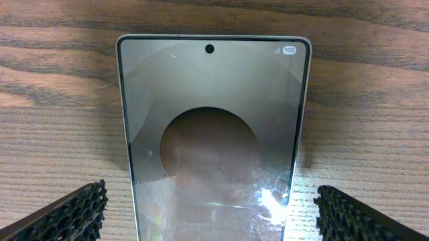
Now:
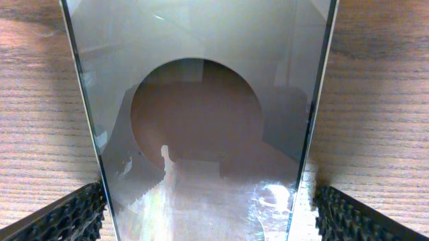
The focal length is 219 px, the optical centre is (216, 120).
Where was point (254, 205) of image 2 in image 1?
[253, 218]
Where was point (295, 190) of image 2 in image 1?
[286, 206]
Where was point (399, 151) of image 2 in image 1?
[368, 176]
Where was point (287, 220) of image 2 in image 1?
[281, 232]
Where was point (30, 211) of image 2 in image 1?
hidden
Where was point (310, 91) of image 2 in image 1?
[293, 131]
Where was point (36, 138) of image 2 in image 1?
[81, 162]
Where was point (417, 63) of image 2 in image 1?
[373, 109]
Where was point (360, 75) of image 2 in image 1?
[332, 118]
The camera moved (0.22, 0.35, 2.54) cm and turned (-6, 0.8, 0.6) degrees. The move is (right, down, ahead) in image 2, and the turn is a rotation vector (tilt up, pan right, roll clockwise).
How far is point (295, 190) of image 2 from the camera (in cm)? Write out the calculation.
Same point in image 1: (286, 206)
Lens distortion: small
Without the rotation = (286, 206) rotated by (6, -0.8, -0.6) degrees = (281, 180)
Shift in x = 281 − 295 = -14 px
Pixels from centre = 281 − 216 = 65 px
Depth = (focal length × move right − pixels from centre × move ahead) ÷ shift = (219 × 0.22 − 65 × 2.54) ÷ (-14) = (48.18 − 165.1) ÷ (-14) = -116.92 ÷ (-14) = 8.4 cm
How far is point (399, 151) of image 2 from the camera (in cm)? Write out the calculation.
Same point in image 1: (368, 176)
Lens distortion: small
Without the rotation = (368, 176) rotated by (6, -0.8, -0.6) degrees = (361, 150)
Shift in x = 361 − 399 = -38 px
Pixels from centre = 361 − 216 = 145 px
Depth = (focal length × move right − pixels from centre × move ahead) ÷ shift = (219 × 0.22 − 145 × 2.54) ÷ (-38) = (48.18 − 368.3) ÷ (-38) = -320.12 ÷ (-38) = 8.4 cm
